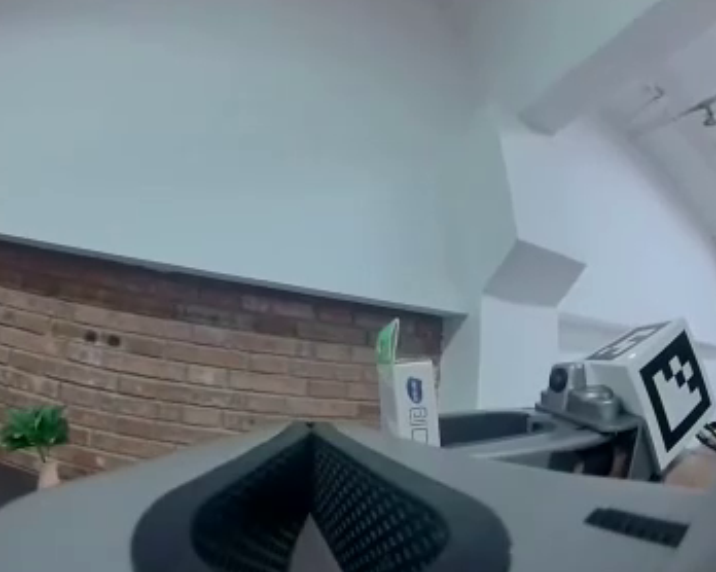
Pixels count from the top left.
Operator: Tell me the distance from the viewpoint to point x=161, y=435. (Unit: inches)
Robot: I'd say 29.0 inches.
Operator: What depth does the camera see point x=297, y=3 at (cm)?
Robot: Roughly 102.2 centimeters from the viewpoint.
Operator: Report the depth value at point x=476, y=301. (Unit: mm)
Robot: It's 1024 millimeters away.
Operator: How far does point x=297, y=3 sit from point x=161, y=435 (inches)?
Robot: Estimated: 68.0 inches.
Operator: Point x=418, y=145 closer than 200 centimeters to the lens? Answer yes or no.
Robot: Yes
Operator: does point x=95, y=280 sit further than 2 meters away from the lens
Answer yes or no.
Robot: No
